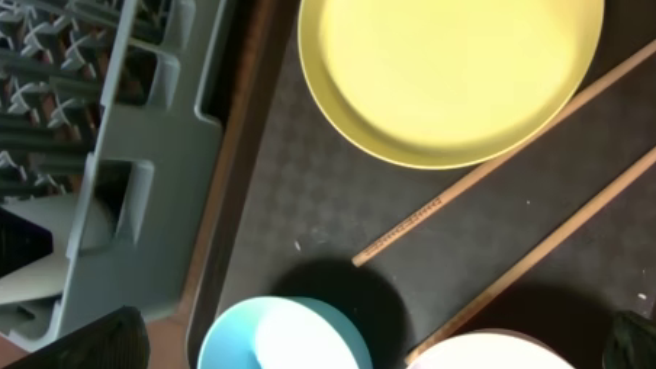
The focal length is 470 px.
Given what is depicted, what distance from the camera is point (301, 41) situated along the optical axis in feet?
1.035

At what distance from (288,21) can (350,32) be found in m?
0.052

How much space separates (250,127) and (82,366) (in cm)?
28.5

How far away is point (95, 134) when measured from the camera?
41.1 cm

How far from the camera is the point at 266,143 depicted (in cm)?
35.0

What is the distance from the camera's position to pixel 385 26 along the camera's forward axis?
0.308m

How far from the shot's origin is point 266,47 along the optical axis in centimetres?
34.9

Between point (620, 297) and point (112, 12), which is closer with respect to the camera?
point (620, 297)

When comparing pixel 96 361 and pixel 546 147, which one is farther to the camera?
pixel 546 147

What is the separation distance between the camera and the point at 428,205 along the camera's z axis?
297 millimetres

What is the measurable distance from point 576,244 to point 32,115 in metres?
0.452

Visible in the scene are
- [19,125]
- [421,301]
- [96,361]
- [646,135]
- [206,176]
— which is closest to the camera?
[96,361]

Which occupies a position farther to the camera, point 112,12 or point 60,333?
point 112,12

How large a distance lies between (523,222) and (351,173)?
0.378 ft

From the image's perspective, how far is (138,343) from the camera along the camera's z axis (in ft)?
0.320

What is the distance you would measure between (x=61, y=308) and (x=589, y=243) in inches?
12.47

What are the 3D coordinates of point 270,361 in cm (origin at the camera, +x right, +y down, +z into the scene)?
(-4.0, 12.8, 34.8)

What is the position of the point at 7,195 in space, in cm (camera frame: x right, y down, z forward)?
(-26.6, 0.9, 41.7)

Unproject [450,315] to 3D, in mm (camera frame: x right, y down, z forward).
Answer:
(78, 83, 294)

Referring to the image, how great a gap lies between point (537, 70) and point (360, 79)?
112mm

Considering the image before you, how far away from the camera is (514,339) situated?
236 millimetres

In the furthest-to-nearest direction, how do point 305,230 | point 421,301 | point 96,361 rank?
point 305,230 > point 421,301 > point 96,361

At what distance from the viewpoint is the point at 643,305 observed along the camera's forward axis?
0.813ft
